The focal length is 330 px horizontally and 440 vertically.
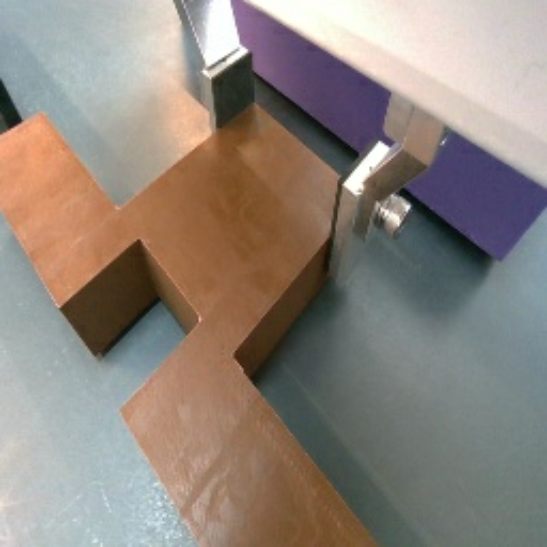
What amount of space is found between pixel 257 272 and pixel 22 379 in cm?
9.7

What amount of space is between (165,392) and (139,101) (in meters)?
0.150

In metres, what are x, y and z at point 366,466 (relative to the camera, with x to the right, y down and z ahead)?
(0.036, 0.053, 0.120)

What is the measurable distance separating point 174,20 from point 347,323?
204mm

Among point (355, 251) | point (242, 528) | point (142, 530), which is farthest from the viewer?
point (355, 251)

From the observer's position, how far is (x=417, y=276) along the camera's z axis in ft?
0.509

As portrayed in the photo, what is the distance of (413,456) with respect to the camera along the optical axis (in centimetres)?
12.2

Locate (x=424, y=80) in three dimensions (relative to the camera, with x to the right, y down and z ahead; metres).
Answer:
(0.031, -0.029, 0.065)

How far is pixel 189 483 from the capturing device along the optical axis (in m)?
0.089

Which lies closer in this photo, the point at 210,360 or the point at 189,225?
the point at 210,360

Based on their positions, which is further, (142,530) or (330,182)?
(330,182)

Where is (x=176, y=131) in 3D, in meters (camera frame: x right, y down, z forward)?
(-0.052, -0.060, 0.189)

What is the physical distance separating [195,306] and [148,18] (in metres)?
0.200

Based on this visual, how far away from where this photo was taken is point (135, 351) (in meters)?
0.134

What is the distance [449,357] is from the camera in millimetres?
139

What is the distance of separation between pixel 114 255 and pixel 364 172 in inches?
3.56

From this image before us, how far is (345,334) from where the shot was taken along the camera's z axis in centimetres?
14.2

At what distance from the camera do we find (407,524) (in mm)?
113

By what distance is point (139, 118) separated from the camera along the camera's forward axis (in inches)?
7.56

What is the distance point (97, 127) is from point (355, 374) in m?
0.170

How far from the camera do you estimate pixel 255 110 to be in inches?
6.13

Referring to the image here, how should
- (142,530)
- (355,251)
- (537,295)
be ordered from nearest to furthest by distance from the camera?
(142,530) → (355,251) → (537,295)

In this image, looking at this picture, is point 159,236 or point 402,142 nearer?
point 402,142
